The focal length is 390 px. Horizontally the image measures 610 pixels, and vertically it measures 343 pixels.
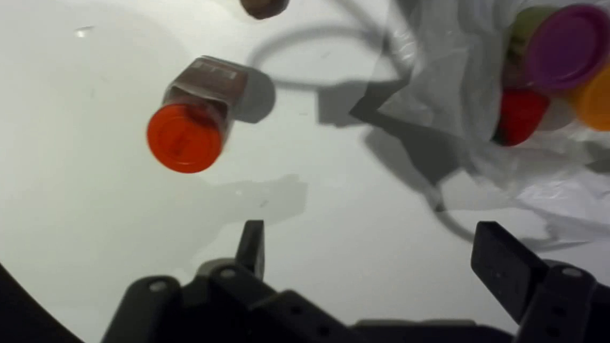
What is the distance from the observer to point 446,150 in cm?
34.9

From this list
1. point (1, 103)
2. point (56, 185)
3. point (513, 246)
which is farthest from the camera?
point (56, 185)

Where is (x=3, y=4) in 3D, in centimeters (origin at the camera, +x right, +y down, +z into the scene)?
(-22.3, -12.4, 28.8)

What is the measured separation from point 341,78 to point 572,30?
15.3 centimetres

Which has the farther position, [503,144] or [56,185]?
[56,185]

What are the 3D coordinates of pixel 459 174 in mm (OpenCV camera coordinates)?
(142, 3, 363)

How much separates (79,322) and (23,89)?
0.956 ft

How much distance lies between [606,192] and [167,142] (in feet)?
1.225

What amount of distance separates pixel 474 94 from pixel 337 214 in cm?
17.1

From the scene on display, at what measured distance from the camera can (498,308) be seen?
0.455m

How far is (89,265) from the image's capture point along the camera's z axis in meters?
0.415

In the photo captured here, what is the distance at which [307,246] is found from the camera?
40.4 centimetres

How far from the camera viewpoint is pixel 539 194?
30.8cm

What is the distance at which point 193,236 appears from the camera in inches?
15.58

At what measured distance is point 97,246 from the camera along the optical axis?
0.403 metres

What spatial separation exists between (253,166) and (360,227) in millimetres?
125

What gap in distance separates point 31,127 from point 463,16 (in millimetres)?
352

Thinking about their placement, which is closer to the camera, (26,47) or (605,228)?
(26,47)

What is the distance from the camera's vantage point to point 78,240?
39.8 centimetres

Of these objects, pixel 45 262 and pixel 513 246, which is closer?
pixel 513 246

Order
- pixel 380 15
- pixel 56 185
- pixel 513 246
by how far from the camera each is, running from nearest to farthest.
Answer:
pixel 513 246
pixel 380 15
pixel 56 185

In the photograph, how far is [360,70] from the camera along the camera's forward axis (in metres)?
0.313

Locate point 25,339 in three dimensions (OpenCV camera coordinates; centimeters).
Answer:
(-34.9, 21.0, 47.9)
